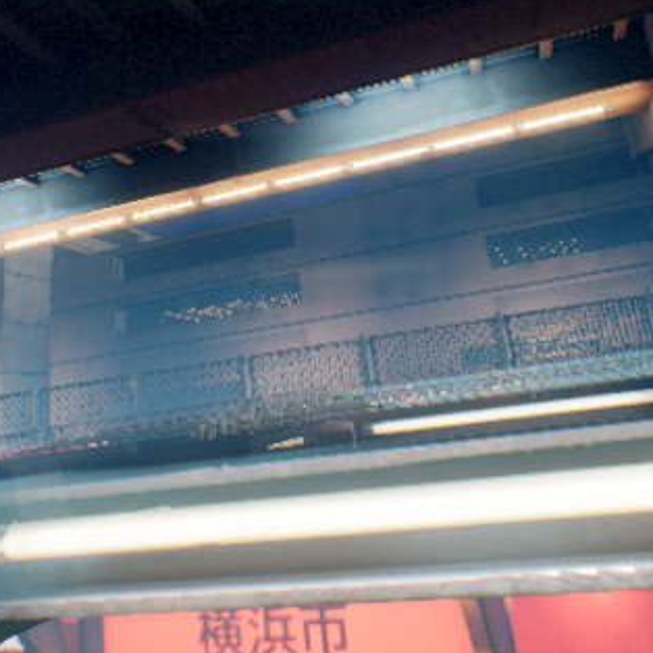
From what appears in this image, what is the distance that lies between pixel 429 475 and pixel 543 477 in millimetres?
230

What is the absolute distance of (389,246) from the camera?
3362 centimetres

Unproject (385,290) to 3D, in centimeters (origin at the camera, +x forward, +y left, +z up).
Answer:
(3353, -297, 211)

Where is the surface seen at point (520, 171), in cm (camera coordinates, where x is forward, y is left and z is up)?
(3240, -971, 792)

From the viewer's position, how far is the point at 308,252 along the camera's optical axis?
34.9m

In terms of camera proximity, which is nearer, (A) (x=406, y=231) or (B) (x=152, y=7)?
(B) (x=152, y=7)

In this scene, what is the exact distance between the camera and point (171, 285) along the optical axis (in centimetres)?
3728

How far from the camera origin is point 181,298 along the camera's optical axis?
3823 centimetres

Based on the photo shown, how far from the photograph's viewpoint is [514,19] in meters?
12.0

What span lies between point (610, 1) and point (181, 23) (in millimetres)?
8609

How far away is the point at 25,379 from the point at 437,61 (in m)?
36.0

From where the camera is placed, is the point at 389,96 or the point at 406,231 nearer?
the point at 389,96

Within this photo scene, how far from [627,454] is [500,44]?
13.4 meters

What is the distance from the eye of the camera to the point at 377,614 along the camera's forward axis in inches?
459

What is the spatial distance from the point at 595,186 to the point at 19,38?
85.9 feet

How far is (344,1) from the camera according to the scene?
12144 millimetres

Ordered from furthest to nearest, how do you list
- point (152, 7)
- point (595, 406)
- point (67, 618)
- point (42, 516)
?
point (67, 618) → point (152, 7) → point (595, 406) → point (42, 516)

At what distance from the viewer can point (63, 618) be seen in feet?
40.3

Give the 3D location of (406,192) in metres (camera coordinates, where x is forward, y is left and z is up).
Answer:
(33.52, -4.12, 7.10)

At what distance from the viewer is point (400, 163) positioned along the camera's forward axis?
19142 mm

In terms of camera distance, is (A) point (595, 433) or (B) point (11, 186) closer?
(A) point (595, 433)

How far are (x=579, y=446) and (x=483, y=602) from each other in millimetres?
9648

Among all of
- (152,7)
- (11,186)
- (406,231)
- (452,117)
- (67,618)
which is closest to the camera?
(152,7)
